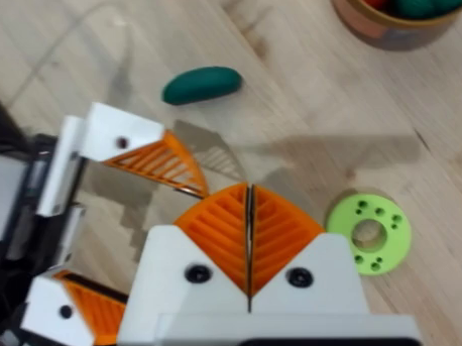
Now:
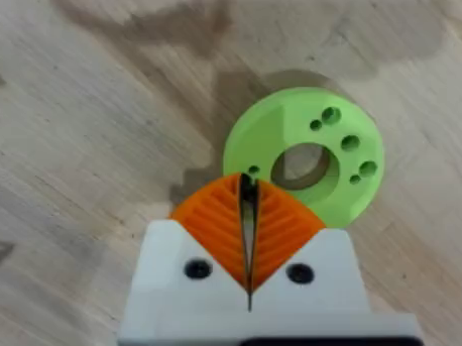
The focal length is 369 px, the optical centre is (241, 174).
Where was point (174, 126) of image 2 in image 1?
[318, 216]
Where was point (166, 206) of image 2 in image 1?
hidden
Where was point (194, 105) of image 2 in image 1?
[330, 209]
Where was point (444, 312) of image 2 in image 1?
out of view
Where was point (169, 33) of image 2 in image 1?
[328, 175]
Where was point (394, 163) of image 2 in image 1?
[430, 261]
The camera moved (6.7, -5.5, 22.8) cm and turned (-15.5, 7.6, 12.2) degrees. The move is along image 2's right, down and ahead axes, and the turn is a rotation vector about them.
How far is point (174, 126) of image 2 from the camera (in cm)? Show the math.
Match in image 1: (318, 216)
Lens distortion: small
Without the rotation = (318, 216) rotated by (15.5, -7.6, -12.2) degrees = (265, 104)
Parallax in x = 265 - 174 = 91 px
Pixels from centre = 265 - 241 = 24 px
Depth = (focal length * move right - pixels from centre * move ahead) / parallax = (369 * 6.7 - 24 * 22.8) / 91 = (2472.3 - 547.2) / 91 = 1925.1 / 91 = 21.2 cm
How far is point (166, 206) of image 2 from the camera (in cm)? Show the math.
Match in image 1: hidden, so can't triangulate
Estimated depth ≈ 22.9 cm
